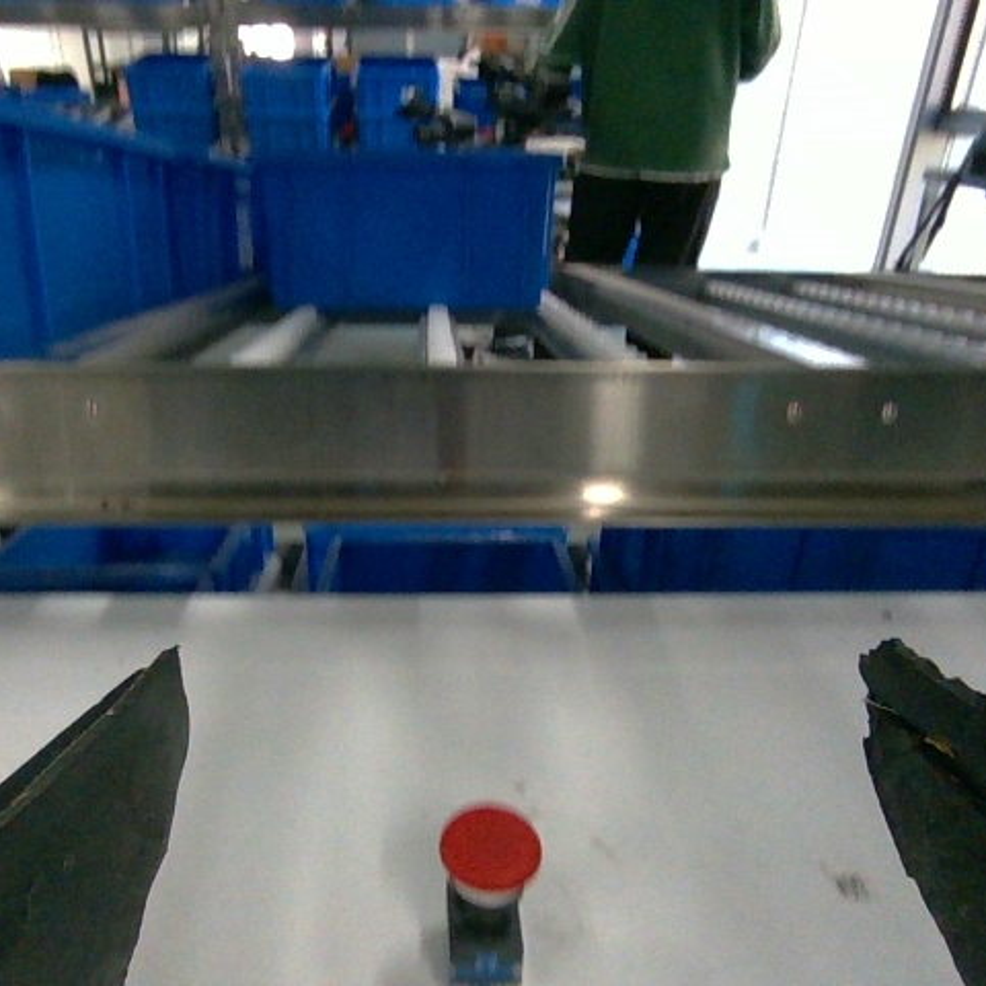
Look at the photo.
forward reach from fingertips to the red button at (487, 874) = 0.113 metres.
